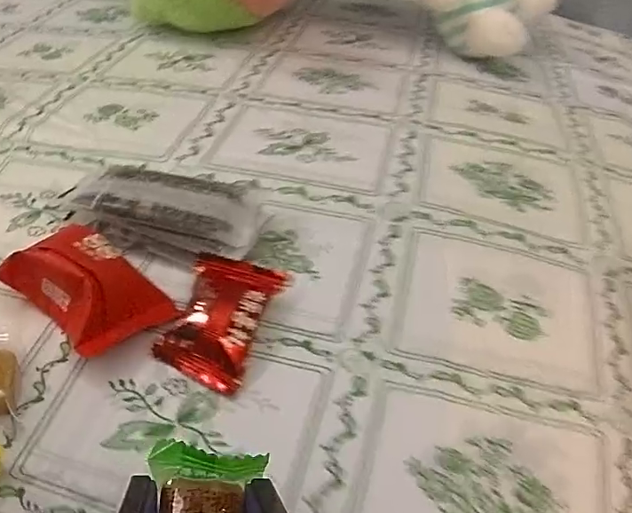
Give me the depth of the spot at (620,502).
Approx. 190 millimetres
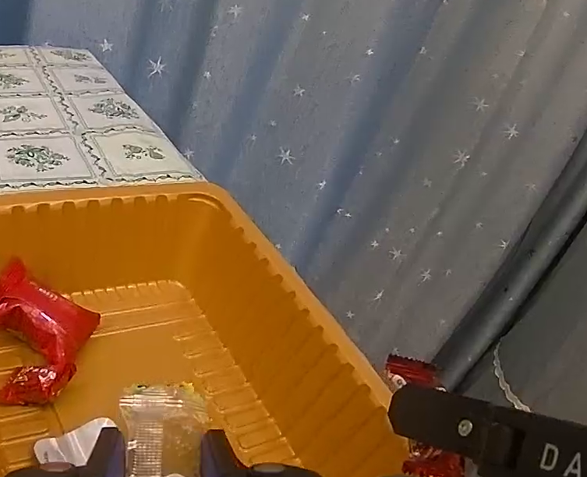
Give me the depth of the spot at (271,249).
Approx. 370 millimetres
